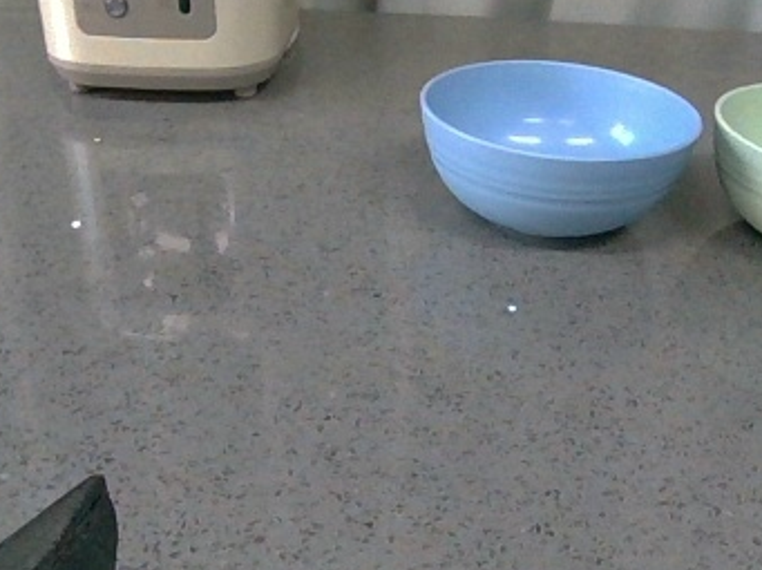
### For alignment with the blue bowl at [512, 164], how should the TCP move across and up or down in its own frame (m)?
The in-plane displacement from the gripper axis to the blue bowl at [512, 164] amounts to 0.041 m to the right and 0.061 m down.

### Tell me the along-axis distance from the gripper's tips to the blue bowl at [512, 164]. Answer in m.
Measured along the approach axis, the fingertips are short of the blue bowl at [512, 164] by 0.283 m.

